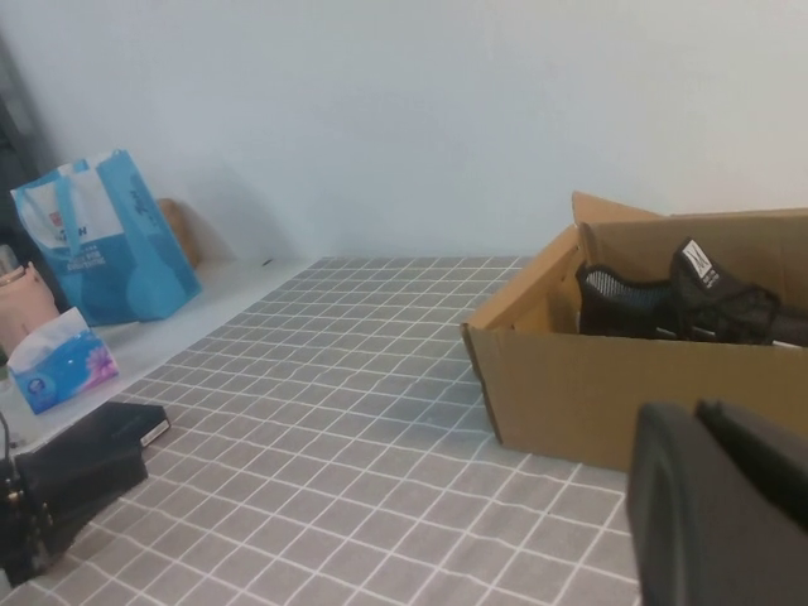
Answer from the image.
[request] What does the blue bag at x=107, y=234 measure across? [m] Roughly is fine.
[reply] 0.23 m
